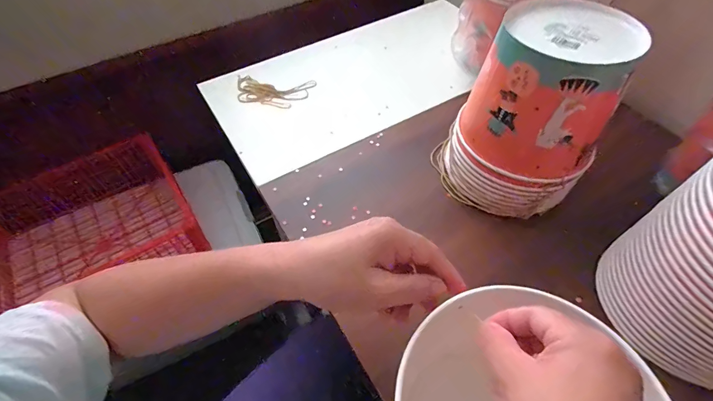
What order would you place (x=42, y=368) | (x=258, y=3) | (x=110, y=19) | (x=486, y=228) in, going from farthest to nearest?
(x=258, y=3) → (x=110, y=19) → (x=486, y=228) → (x=42, y=368)

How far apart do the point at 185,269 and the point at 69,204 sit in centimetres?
46.0

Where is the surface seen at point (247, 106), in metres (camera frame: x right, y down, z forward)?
(-0.186, -0.161, 0.602)

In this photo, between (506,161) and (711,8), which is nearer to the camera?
(506,161)

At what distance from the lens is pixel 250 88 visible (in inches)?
24.40

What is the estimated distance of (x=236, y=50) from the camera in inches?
38.56

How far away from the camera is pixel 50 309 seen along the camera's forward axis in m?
0.26

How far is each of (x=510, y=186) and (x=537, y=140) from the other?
0.07 m

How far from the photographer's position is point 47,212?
0.57 meters

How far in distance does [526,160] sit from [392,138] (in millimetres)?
210

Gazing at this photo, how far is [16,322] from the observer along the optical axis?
23.9 cm

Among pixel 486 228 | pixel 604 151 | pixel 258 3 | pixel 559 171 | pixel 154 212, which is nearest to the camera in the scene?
pixel 559 171

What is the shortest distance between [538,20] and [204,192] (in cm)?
77.3

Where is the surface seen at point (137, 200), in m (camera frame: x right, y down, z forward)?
(-0.420, 0.000, 0.671)

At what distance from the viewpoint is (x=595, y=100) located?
33.6 cm

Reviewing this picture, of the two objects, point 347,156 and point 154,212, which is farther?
point 154,212

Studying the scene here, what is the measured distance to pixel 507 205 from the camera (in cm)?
44.3

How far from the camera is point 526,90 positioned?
34.9 cm

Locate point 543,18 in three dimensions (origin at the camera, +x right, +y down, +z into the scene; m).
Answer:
(0.196, -0.190, 0.376)

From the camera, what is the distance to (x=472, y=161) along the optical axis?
0.43m

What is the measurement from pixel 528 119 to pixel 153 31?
0.91 meters

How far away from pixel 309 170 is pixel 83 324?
31.5cm

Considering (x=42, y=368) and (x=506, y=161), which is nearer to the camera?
(x=42, y=368)
